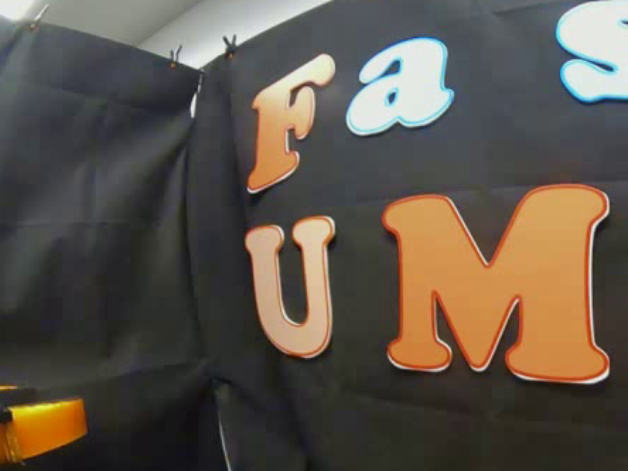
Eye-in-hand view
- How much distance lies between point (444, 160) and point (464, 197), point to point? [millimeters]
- 81 mm.
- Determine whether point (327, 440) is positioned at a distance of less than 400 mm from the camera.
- No.
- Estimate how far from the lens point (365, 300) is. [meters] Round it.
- 0.78 m.
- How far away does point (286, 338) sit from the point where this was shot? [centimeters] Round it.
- 90 cm.
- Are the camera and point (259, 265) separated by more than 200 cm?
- No.
